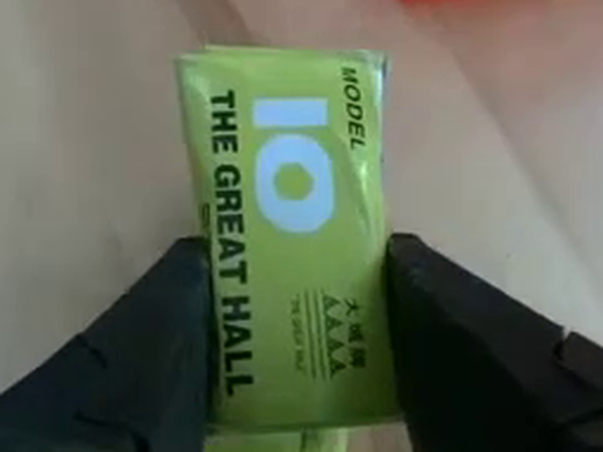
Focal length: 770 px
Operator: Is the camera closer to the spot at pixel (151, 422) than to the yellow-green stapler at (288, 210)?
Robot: Yes
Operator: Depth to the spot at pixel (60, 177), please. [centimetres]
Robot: Approximately 15.3 cm
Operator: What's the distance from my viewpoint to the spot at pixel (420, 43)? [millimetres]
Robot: Approximately 182 mm
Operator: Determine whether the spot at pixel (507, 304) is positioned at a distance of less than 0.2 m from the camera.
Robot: Yes
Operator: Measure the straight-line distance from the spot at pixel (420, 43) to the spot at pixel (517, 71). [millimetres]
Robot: Approximately 24 mm
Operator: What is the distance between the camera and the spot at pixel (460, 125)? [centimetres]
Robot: Approximately 17.7 cm
